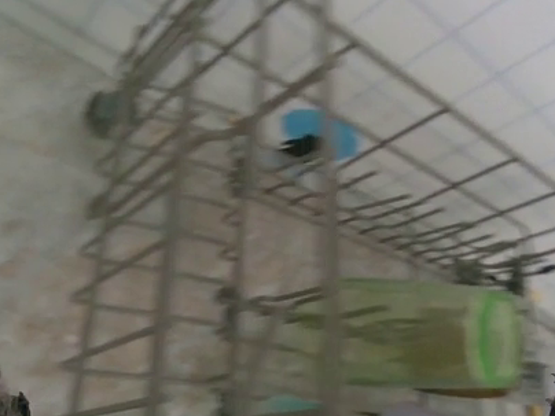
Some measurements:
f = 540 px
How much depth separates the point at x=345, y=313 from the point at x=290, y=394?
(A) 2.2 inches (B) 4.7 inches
A
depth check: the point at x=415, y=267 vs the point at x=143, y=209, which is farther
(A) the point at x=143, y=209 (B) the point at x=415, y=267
B
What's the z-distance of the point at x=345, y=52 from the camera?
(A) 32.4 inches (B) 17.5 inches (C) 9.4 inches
B
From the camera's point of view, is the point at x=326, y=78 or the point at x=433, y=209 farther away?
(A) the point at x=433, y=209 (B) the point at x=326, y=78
A
